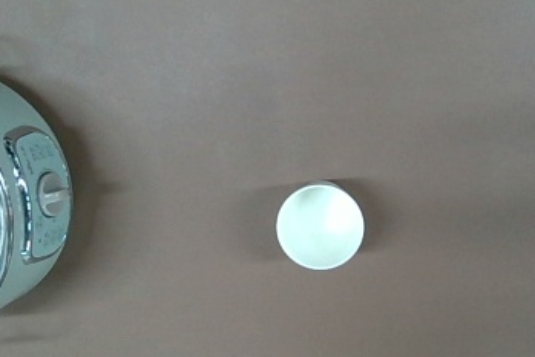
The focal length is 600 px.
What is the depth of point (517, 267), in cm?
60.5
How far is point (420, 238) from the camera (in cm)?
60.6
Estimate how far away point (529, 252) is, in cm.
60.1
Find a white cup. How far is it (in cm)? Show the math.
Location: (318, 222)
Opposite edges: (289, 257), (350, 196)
Apparent size = sqrt((350 - 289)^2 + (257 - 196)^2) = 86 px
Actual size: about 7.9 cm
Depth = focal length * actual size / apparent size = 600 * 7.9 / 86 = 55.1 cm
